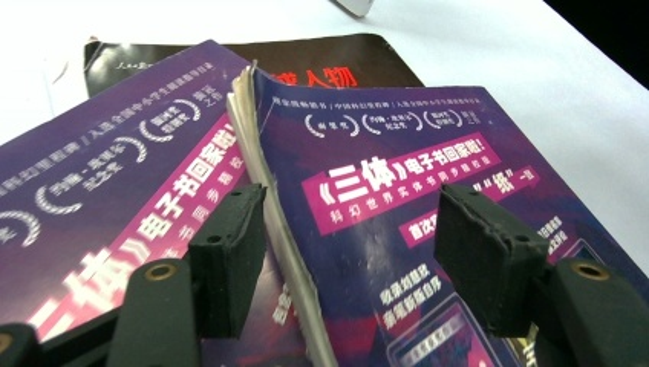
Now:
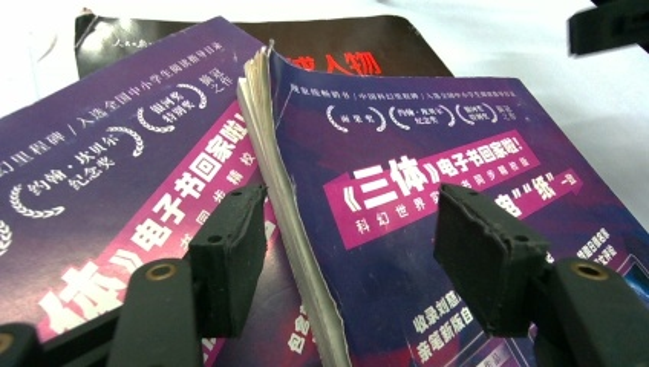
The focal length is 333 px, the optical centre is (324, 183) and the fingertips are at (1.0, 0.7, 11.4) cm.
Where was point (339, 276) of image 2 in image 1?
[314, 257]
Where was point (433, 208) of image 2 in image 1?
[401, 201]
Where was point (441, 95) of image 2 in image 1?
[410, 103]
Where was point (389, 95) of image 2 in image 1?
[362, 104]
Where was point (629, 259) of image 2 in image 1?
[579, 242]
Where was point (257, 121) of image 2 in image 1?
[244, 130]
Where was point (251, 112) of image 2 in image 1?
[239, 122]
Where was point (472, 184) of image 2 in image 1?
[436, 180]
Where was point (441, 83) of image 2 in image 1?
[411, 92]
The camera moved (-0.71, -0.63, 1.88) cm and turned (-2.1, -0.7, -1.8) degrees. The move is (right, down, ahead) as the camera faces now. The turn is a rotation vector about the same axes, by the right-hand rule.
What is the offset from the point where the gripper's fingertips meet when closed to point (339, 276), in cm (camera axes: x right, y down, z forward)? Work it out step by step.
Match in image 1: (314, 257)
Lens distortion: small
Without the rotation = (314, 257) rotated by (2.1, 0.7, 1.8) degrees = (316, 244)
Disparity in y = 244 - 276 = -32 px
Pixels from centre = 244 - 183 = 61 px
Depth = (focal length * move down - pixels from centre * move ahead) / disparity = (333 * (-0.63) - 61 * 1.88) / (-32) = (-209.79 - 114.68) / (-32) = -324.47 / (-32) = 10.1 cm
Right of the camera = (x - centre x) * depth / focal length = (339 - 324) * 10.1 / 333 = 0.5 cm
Down from the camera = (y - centre y) * depth / focal length = (276 - 183) * 10.1 / 333 = 2.8 cm
Offset = (right, down, depth) - fingertips = (0.5, 2.8, 10.1) - (1.0, 0.7, 11.4) = (-0.5, 2.1, -1.3) cm
If I closed now, would that point be between the fingertips? maybe
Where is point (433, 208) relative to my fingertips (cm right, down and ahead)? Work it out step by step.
Match in image 1: (401, 201)
Lens distortion: small
Without the rotation = (401, 201) rotated by (2.1, 0.7, 1.8) degrees = (405, 191)
Disparity in x = 405 - 433 = -28 px
Pixels from centre = 405 - 324 = 81 px
Depth = (focal length * move right - pixels from centre * move ahead) / disparity = (333 * (-0.71) - 81 * 1.88) / (-28) = (-236.43 - 152.28) / (-28) = -388.71 / (-28) = 13.9 cm
Right of the camera = (x - centre x) * depth / focal length = (433 - 324) * 13.9 / 333 = 4.5 cm
Down from the camera = (y - centre y) * depth / focal length = (208 - 183) * 13.9 / 333 = 1.0 cm
Offset = (right, down, depth) - fingertips = (4.5, 1.0, 13.9) - (1.0, 0.7, 11.4) = (3.5, 0.3, 2.5) cm
If I closed now, would that point be between the fingertips? no
